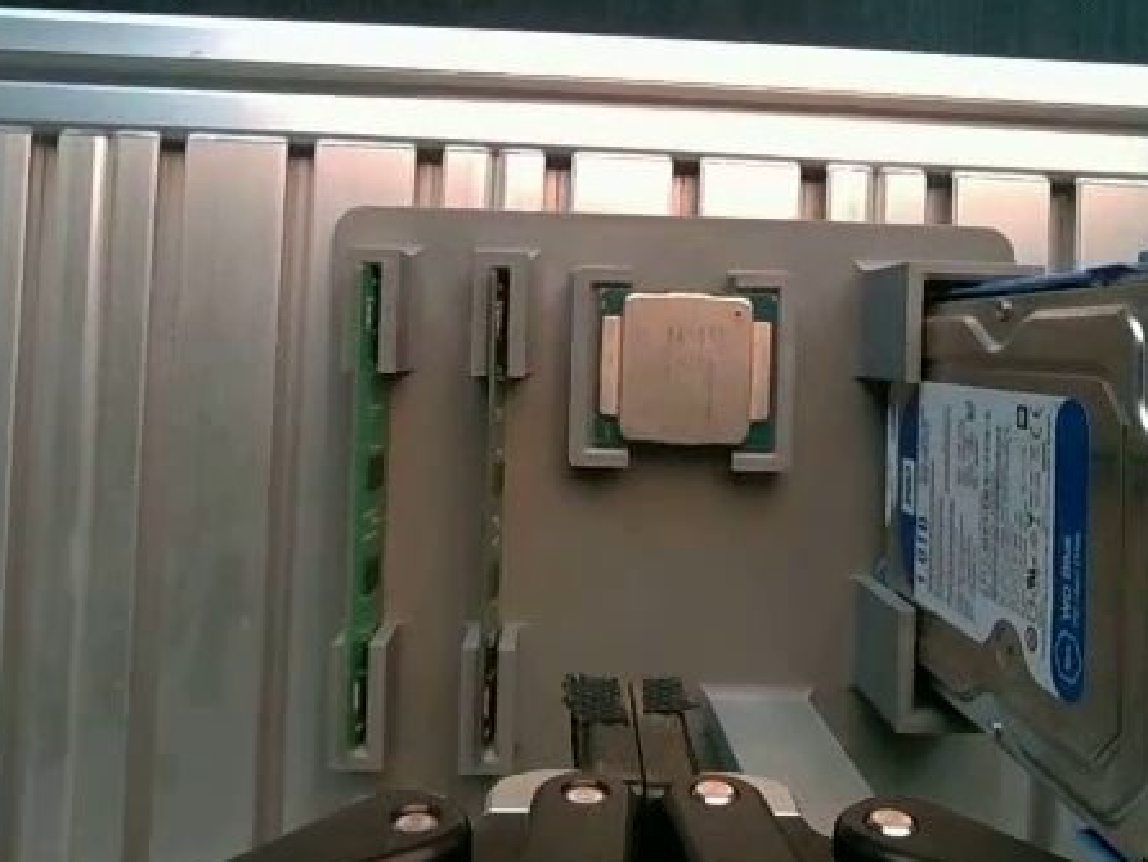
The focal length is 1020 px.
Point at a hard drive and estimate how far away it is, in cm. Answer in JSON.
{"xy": [1110, 595], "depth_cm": 18.1}
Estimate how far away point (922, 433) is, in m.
0.272
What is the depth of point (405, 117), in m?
0.316
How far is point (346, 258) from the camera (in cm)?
30.8
